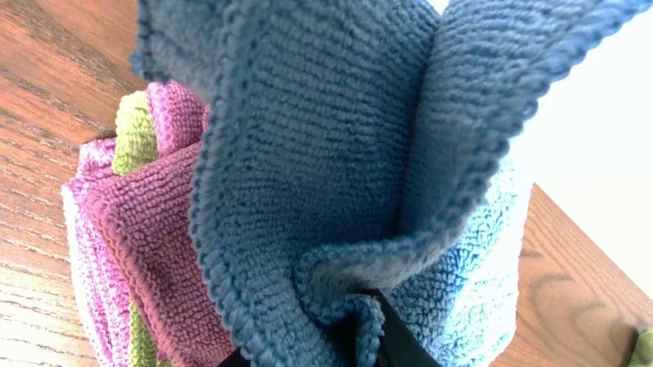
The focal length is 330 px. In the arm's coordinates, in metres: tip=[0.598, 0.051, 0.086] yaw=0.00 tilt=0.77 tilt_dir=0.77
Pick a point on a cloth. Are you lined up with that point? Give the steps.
Cloth: at (137, 205)
Going straight down, the gripper lands at: (226, 255)
Error right in the image ≈ -0.046 m
Error up in the image ≈ 0.027 m
Image right, in the arm's axes = (cos(yaw), sin(yaw)) = (cos(0.00), sin(0.00)) = (1.000, 0.000)
Image up, in the arm's axes = (-sin(yaw), cos(yaw)) = (0.000, 1.000)
Move = error right × image right + error up × image up = -0.046 × (1.000, 0.000) + 0.027 × (0.000, 1.000) = (-0.046, 0.027) m
New position = tip + move = (0.598, 0.051) + (-0.046, 0.027) = (0.552, 0.078) m
Distance to move = √((-0.046)² + 0.027²) = 0.053 m
Lined up (within 0.02 m)? 0.053 ≥ 0.02, so no
